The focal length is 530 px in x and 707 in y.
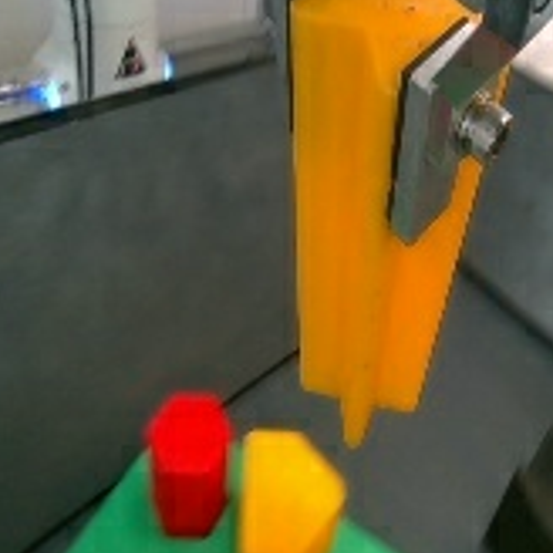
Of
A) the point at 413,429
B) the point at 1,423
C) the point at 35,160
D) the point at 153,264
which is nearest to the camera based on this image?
the point at 1,423

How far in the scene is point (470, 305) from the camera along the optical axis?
59.7 centimetres

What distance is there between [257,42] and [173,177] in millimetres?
683

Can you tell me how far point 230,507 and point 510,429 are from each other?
11.27 inches

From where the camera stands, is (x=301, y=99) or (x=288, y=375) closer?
(x=301, y=99)

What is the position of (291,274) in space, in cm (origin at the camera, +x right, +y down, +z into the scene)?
(1.6, -0.1, 51.8)

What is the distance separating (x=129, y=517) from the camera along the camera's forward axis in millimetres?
353

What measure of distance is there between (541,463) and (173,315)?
33.6 centimetres

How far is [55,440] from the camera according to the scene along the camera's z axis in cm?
39.6

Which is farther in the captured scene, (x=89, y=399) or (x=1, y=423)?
(x=89, y=399)

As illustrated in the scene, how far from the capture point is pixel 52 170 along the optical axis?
1.342ft

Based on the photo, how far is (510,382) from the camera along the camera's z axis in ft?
1.733

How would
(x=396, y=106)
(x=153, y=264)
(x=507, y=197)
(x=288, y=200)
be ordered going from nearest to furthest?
(x=396, y=106) < (x=153, y=264) < (x=288, y=200) < (x=507, y=197)

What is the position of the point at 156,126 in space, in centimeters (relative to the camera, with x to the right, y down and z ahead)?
(-10.1, -9.6, 45.7)

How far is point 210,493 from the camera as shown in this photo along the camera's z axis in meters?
0.336

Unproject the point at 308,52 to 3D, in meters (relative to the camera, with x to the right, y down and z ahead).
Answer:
(0.008, -0.043, 0.133)

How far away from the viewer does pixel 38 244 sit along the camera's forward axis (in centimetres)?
40.0

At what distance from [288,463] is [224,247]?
195mm

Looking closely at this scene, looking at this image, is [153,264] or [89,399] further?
[153,264]

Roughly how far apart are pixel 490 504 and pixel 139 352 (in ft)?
1.015

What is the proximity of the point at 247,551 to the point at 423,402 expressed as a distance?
0.261 m

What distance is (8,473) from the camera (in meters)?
0.379

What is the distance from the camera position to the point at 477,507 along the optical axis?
43.7 cm
